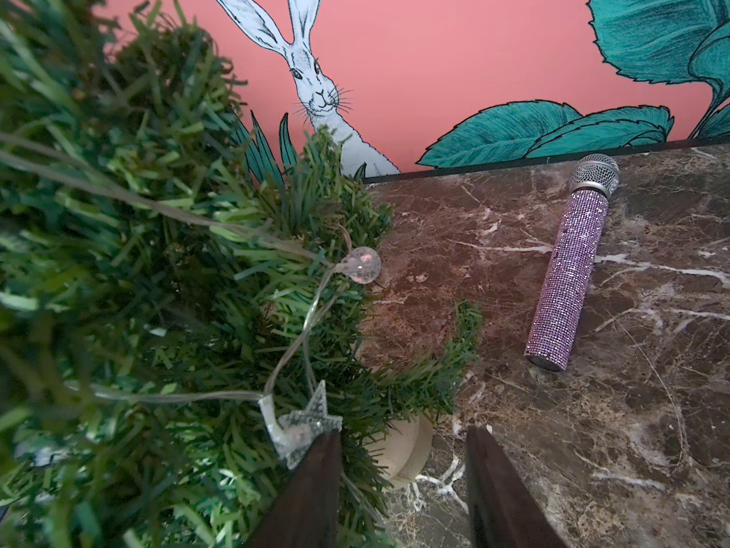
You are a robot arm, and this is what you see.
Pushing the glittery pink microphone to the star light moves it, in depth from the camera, closer
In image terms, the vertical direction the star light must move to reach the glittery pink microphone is up.
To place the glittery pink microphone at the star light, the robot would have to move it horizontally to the left in the image.
